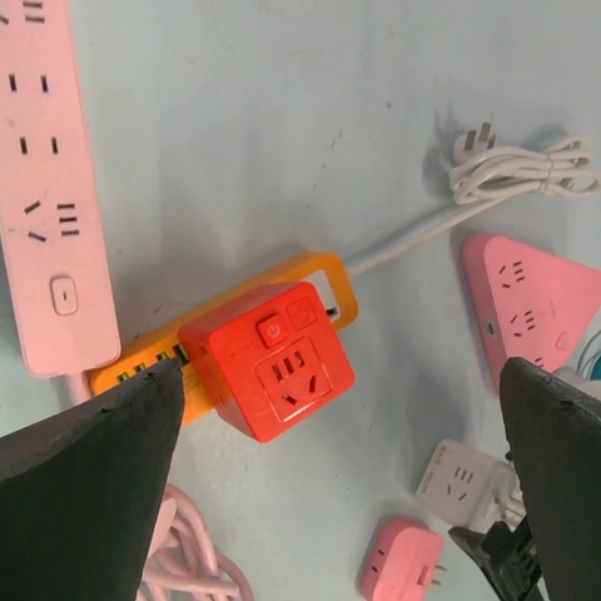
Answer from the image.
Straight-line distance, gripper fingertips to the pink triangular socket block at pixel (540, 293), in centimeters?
32.3 cm
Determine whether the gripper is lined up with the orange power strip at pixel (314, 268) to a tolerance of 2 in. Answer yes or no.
No
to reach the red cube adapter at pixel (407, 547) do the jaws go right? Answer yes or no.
Yes
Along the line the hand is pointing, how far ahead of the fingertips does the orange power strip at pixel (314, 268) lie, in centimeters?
14.5 cm
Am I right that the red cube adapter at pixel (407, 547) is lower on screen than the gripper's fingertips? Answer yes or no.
Yes
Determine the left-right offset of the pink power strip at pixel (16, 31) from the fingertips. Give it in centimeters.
Left by 14.7 cm
